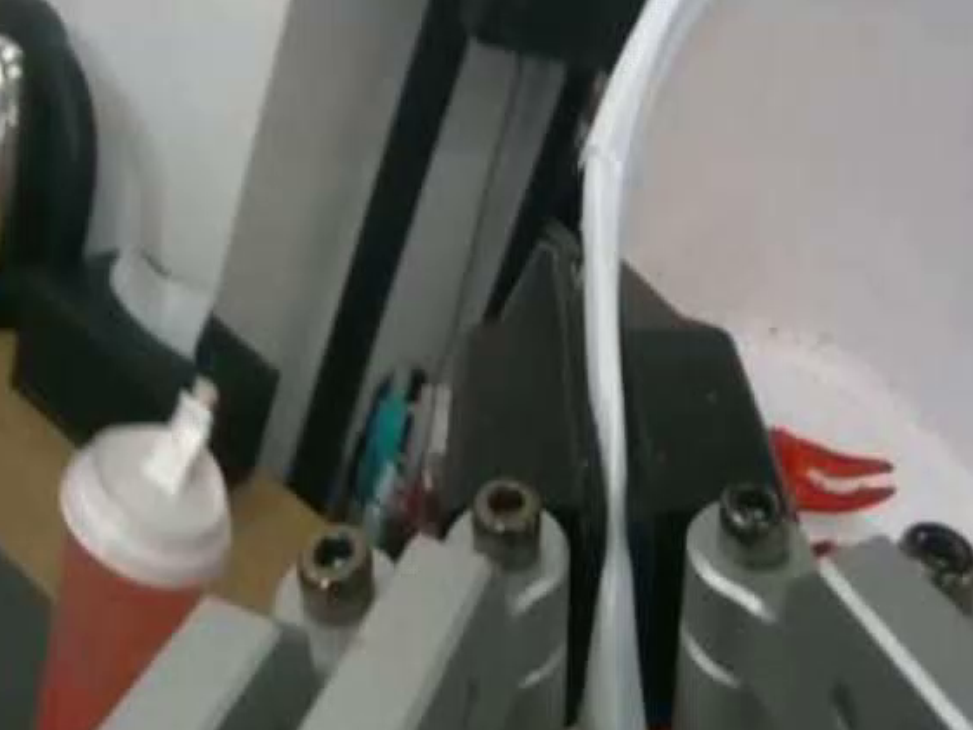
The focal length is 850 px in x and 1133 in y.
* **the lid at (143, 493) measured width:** 84mm
